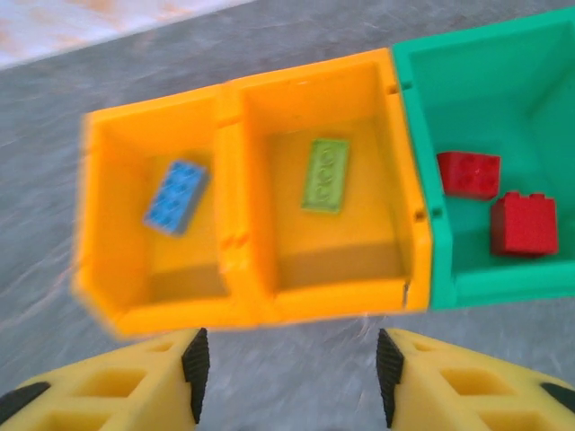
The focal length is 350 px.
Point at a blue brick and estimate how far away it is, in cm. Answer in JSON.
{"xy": [176, 196], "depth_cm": 31.3}
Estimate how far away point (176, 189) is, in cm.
31.3
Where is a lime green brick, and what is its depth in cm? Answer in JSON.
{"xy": [325, 174], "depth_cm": 30.1}
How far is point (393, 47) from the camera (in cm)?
24.3
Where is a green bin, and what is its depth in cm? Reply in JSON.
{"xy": [467, 54], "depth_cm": 24.3}
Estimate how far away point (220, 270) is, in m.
0.31
